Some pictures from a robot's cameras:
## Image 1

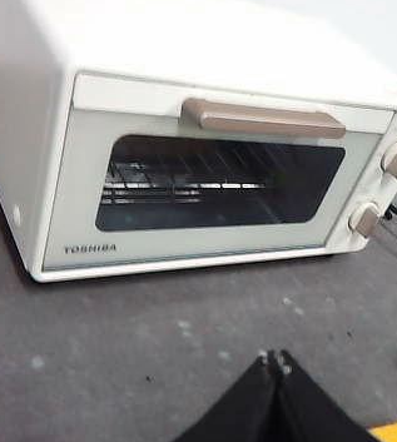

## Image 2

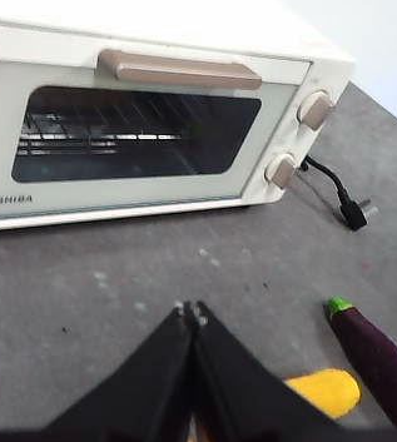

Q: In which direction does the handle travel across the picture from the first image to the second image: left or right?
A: left
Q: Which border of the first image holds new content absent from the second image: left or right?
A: left
